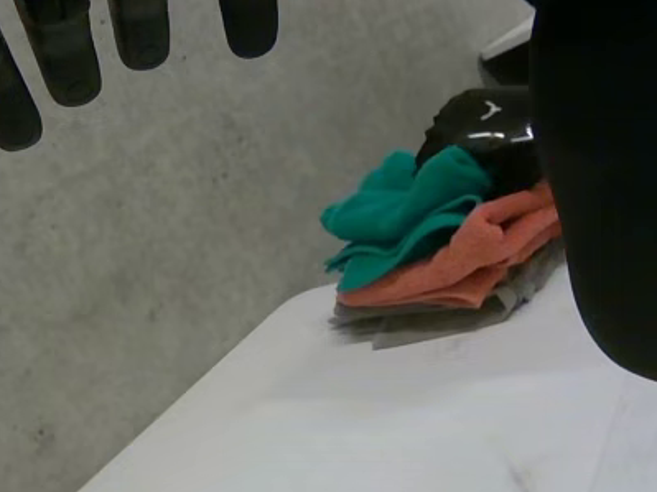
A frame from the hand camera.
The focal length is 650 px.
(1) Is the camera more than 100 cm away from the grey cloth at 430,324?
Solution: no
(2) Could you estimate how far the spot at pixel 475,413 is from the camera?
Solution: about 46.3 cm
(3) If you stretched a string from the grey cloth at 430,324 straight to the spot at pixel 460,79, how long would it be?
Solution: about 110.1 cm
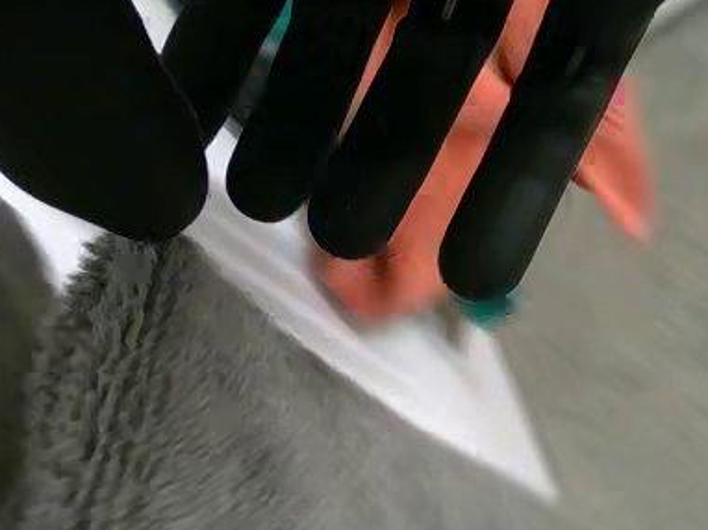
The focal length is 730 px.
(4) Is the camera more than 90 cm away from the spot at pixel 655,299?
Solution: no
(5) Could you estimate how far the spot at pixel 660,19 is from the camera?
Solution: about 86.9 cm
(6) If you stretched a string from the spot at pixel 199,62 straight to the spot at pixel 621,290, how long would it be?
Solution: about 67.9 cm
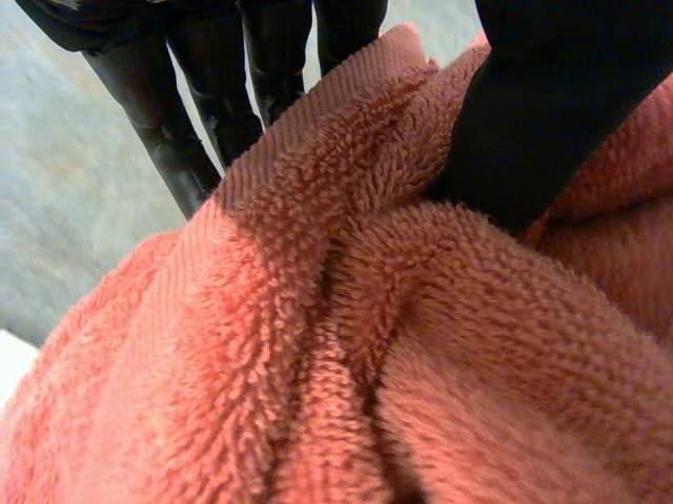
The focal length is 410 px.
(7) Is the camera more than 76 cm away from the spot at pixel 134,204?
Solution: no
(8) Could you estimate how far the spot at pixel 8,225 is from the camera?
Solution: about 42.1 cm
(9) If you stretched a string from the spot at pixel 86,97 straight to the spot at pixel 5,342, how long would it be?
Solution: about 26.4 cm
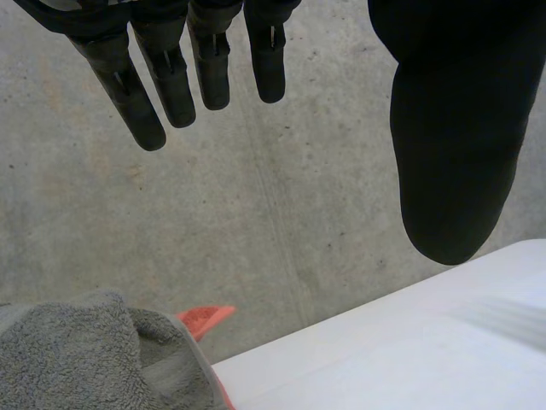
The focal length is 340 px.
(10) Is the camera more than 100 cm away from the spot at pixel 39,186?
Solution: no
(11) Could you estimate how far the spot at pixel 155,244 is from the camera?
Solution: about 64.7 cm
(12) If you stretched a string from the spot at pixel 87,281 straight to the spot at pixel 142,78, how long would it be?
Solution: about 40.0 cm
